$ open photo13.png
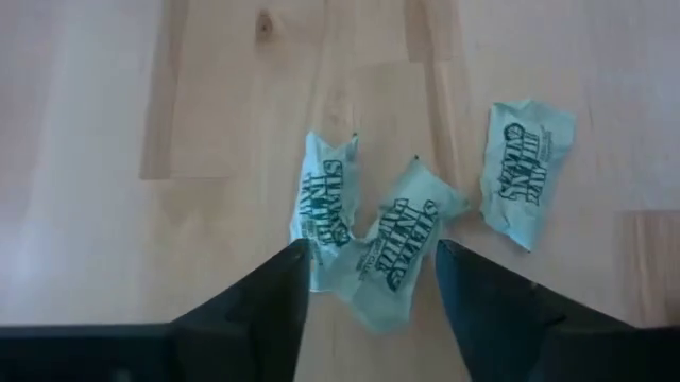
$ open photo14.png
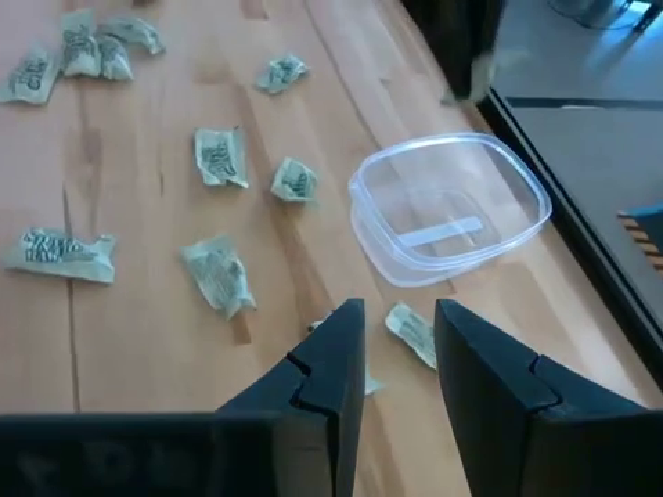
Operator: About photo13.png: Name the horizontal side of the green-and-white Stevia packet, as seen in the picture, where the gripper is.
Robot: Left.
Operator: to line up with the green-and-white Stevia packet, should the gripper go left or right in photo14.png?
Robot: Left.
